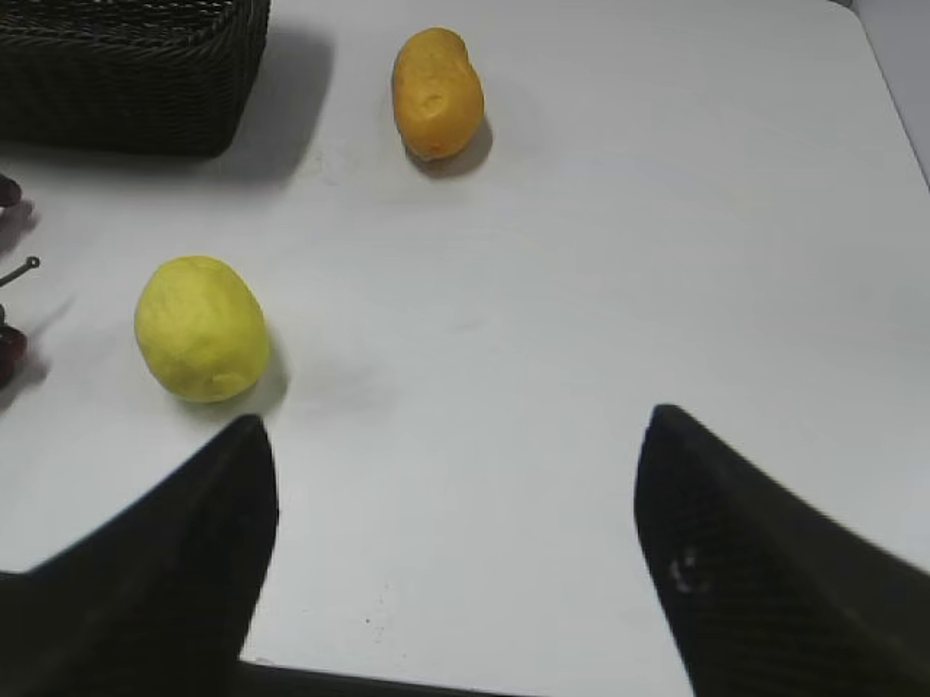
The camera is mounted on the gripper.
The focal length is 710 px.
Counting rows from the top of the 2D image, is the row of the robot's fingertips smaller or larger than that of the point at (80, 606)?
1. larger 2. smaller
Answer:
2
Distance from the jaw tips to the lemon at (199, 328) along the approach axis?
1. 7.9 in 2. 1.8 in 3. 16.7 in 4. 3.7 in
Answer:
1
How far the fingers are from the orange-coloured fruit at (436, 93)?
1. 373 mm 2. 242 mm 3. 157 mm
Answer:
1
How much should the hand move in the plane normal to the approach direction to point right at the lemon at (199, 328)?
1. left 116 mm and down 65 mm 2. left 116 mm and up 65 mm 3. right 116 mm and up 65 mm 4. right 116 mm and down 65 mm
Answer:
1
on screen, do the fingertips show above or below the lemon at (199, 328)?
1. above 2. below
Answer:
2
